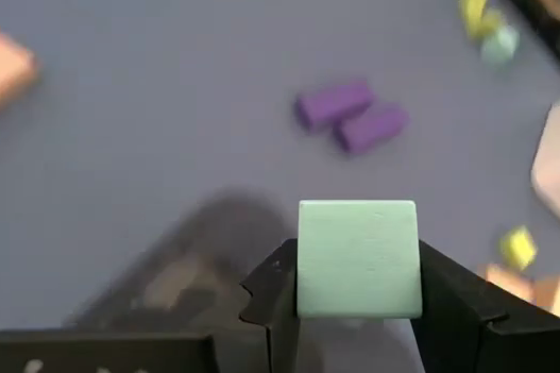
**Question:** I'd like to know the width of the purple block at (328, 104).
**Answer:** 2.8 cm

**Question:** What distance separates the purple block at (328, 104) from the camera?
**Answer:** 27.4 cm

